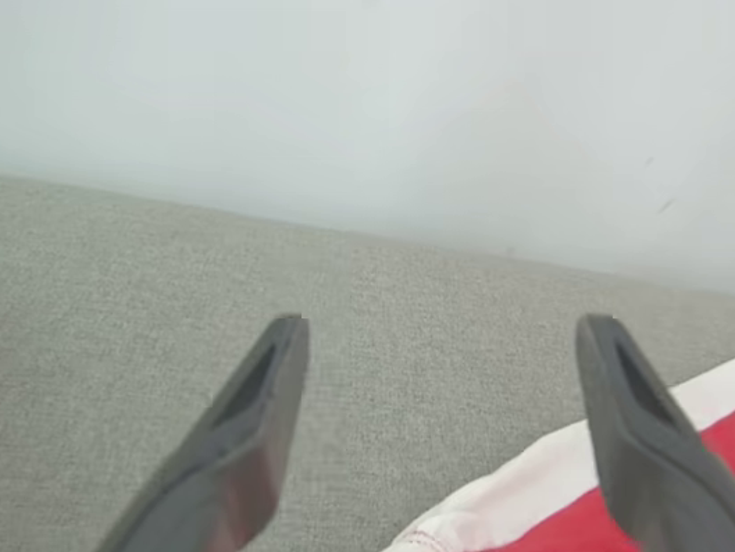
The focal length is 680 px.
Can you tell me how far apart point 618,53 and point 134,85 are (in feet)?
1.035

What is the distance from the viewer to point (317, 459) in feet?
0.807

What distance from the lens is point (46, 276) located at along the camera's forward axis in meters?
0.307

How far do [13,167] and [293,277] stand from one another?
258 mm

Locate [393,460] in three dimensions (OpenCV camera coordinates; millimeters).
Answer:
(10, 68, 249)

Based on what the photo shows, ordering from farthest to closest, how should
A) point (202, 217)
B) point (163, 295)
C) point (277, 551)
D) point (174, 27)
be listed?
point (174, 27) > point (202, 217) > point (163, 295) > point (277, 551)

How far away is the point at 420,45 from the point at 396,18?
0.023m

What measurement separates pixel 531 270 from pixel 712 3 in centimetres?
21.7

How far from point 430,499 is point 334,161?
290 mm

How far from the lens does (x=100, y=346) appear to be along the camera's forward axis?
0.907ft

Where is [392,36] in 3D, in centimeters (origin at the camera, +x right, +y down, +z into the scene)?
(1.6, -15.1, 42.6)

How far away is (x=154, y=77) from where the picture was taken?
1.445ft

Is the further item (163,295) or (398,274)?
(398,274)

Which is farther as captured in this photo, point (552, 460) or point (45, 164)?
point (45, 164)

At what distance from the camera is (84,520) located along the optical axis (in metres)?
0.217

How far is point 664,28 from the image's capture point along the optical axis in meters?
0.422

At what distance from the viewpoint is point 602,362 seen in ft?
0.286

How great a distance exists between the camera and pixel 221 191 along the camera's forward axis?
0.487 m

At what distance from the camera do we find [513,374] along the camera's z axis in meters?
0.298

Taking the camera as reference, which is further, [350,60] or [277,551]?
[350,60]

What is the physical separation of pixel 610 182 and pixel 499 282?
0.182 metres

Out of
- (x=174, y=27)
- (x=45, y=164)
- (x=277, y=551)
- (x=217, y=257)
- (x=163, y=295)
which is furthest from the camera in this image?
(x=45, y=164)

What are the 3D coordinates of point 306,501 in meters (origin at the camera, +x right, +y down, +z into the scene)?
(-0.020, 0.076, 0.232)
